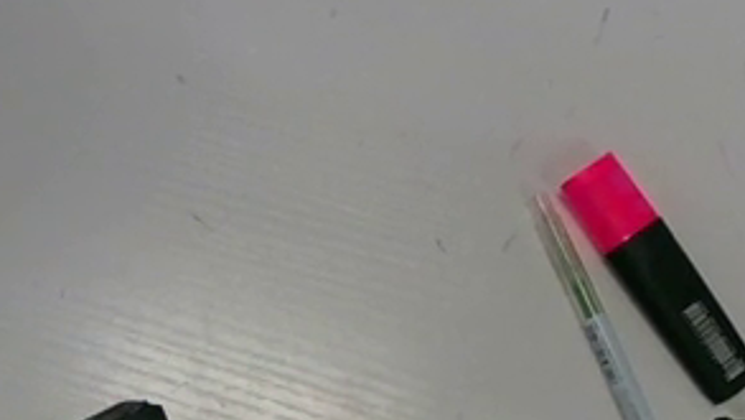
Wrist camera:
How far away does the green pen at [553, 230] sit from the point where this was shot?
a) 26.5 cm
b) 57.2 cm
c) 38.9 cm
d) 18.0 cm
c
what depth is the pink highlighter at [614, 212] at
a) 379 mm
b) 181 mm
a
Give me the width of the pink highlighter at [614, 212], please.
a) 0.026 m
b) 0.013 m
a
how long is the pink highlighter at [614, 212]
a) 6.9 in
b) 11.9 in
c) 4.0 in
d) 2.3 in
c
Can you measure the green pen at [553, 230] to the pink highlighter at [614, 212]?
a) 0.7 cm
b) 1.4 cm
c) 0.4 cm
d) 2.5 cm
d
